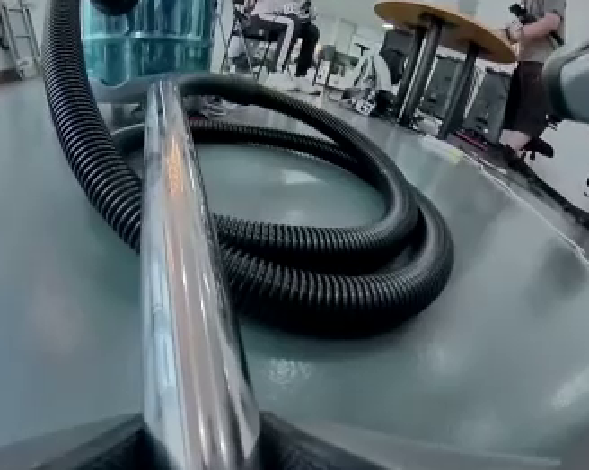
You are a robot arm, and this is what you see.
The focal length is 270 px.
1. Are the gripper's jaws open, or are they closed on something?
Closed on something
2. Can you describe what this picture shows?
A shiny tube stretches from the bottom edge toward a teal canister with a looped black ribbed hose on a glossy grey-green floor, with people and a round wooden-topped table in the background.
3. which of the spot seen at column 345, row 289 and point column 290, row 74 does the camera see from farther away
point column 290, row 74
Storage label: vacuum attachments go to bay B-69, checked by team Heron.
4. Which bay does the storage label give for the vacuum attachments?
The label gives bay B-69.
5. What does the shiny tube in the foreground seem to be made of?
It seems to be made of polished metal.
6. Camera distance of point column 433, row 435 in millimetres?
about 162 mm
